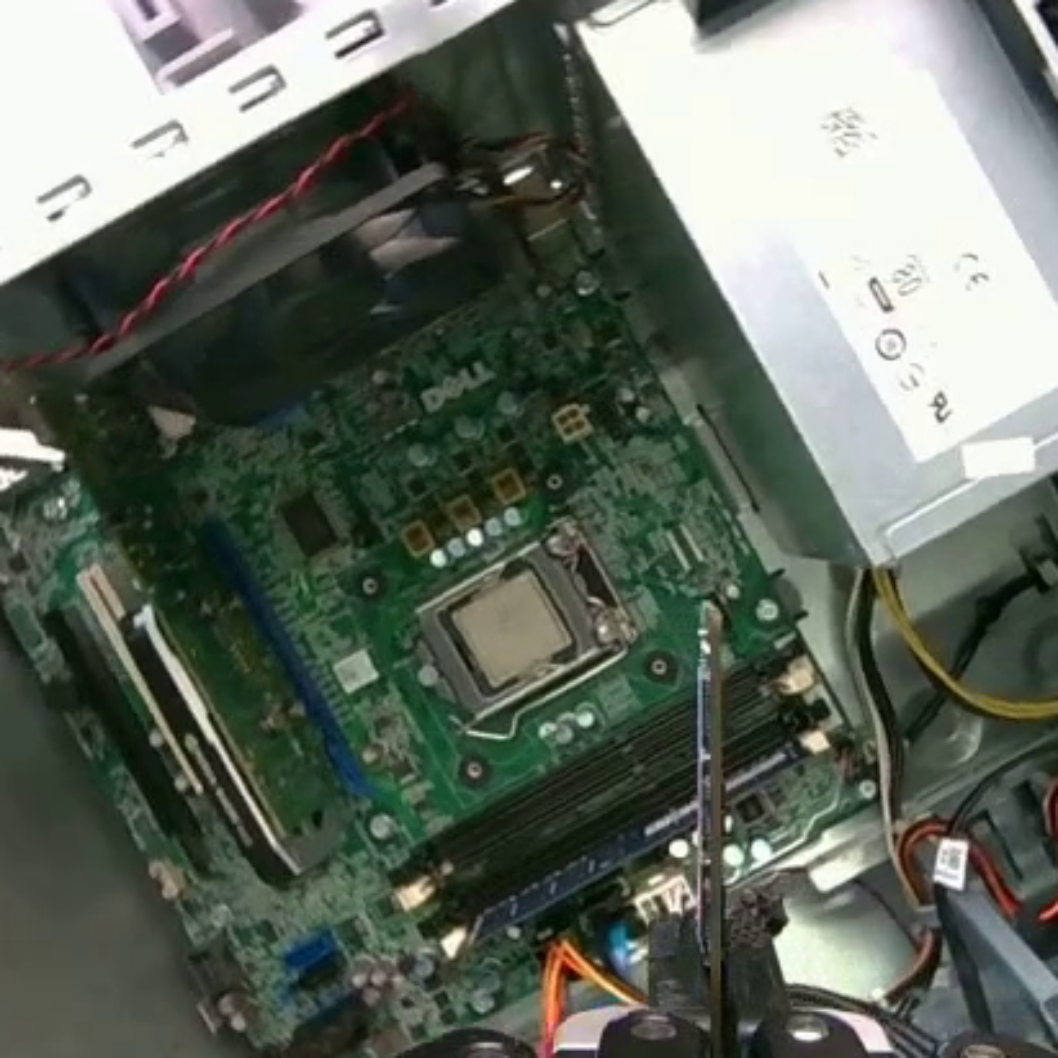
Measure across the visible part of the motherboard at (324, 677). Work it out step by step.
Real size ≈ 24.2 cm
Edges: (108, 788), (713, 479)
Size in pixels = sqrt((713 - 108)^2 + (788 - 479)^2) = 679 px
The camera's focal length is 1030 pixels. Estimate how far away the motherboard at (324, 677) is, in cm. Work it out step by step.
Depth = focal length * real size / size in pixels = 1030 * 24.2 / 679 = 36.7 cm
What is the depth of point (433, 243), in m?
0.270
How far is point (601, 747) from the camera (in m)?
0.356
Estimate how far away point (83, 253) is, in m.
0.209
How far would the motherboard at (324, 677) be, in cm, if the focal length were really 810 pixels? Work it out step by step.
Depth = focal length * real size / size in pixels = 810 * 24.2 / 679 = 28.9 cm
